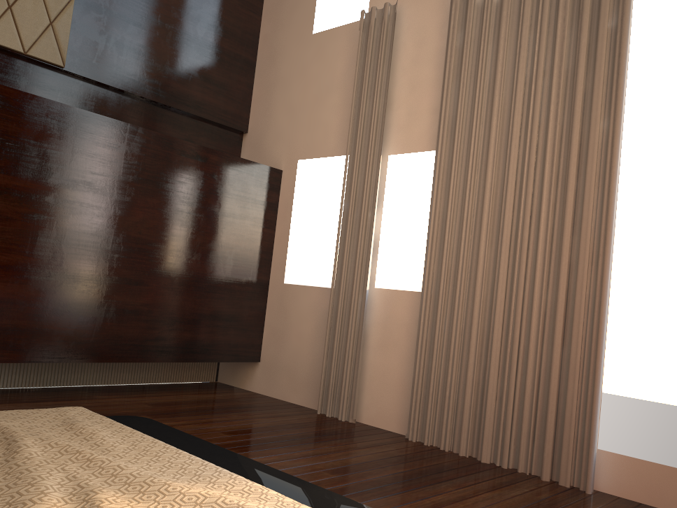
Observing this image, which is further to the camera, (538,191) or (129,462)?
(538,191)

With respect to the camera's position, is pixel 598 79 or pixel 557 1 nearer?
pixel 598 79

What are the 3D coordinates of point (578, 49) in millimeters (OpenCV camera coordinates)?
(1500, -1281, 3882)

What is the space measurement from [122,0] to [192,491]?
15.5 ft

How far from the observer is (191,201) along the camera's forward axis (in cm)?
508

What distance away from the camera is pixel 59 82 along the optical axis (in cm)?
492

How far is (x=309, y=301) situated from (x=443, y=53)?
229cm

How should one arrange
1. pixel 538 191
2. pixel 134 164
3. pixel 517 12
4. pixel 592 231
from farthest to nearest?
pixel 134 164
pixel 517 12
pixel 538 191
pixel 592 231

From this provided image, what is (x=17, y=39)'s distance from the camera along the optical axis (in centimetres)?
458

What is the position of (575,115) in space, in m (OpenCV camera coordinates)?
(1.47, -0.86, 3.83)

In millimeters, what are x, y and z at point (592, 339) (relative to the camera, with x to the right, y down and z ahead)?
(1480, 496, 3613)

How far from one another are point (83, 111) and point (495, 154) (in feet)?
9.48

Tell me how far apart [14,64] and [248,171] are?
1.96 metres

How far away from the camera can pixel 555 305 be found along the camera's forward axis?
12.4 ft

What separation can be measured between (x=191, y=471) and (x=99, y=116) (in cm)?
335

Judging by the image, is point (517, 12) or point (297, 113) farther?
point (297, 113)

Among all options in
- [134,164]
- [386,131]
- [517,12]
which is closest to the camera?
[517,12]

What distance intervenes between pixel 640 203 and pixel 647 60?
1.00m

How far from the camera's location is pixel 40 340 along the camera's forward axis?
4.23 meters

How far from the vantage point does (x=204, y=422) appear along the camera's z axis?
4.21 m

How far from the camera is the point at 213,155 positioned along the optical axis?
522 centimetres

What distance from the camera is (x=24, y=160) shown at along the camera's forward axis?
4.12 metres

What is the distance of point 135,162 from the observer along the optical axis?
4699 millimetres
